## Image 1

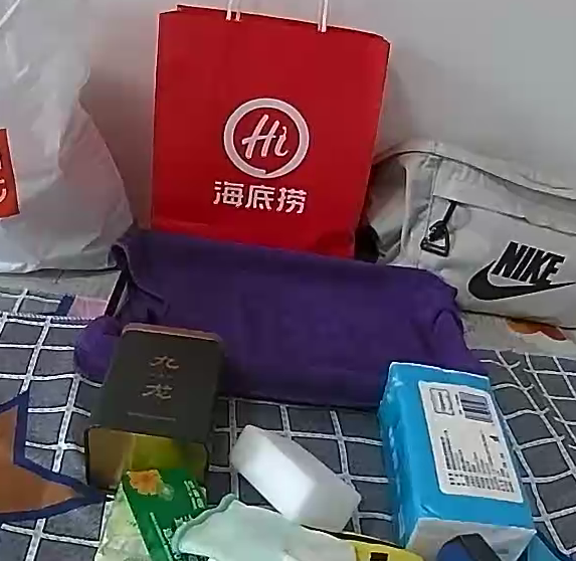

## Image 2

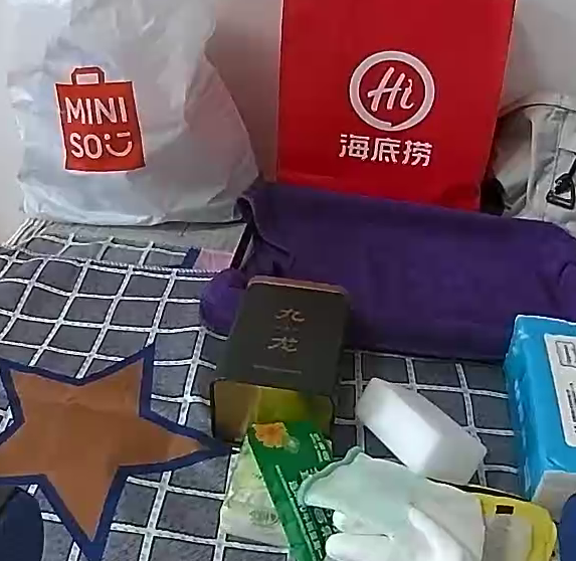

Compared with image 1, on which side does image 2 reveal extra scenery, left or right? Left.
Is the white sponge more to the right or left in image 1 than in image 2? Left.
